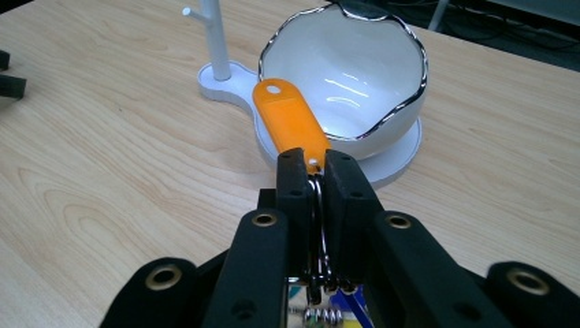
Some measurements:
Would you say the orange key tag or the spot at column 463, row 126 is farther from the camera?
the spot at column 463, row 126
